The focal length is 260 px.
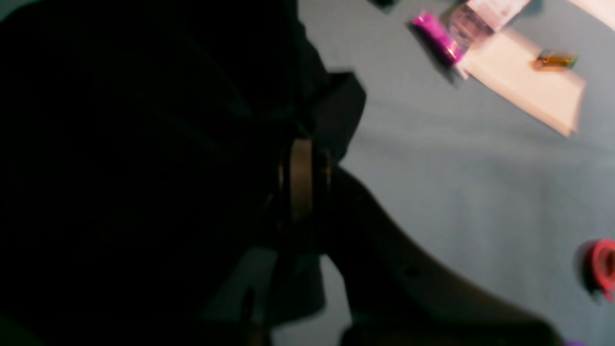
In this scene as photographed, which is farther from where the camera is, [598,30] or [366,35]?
[598,30]

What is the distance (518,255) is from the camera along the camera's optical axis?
232 millimetres

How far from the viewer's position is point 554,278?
0.233 metres

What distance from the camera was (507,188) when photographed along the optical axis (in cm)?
24.7

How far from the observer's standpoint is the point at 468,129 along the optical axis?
0.256 meters

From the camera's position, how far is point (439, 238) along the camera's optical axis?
0.223 m

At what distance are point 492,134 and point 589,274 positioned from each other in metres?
0.155

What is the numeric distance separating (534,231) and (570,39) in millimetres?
257

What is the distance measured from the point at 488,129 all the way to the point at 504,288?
0.482ft

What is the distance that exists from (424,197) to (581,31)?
328 millimetres

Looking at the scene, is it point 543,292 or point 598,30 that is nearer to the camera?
point 543,292

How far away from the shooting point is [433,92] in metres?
0.260

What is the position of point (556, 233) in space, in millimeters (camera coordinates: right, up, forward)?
(233, -57, 244)

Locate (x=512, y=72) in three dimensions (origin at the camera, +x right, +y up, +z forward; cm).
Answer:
(22.3, 11.0, 28.4)

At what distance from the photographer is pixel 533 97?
28.0cm

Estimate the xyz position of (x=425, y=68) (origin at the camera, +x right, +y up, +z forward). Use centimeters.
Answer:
(11.9, 10.6, 26.6)

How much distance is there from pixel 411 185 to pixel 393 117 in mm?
64

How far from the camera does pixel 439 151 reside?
244mm

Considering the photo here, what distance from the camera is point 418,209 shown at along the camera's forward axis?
0.226m
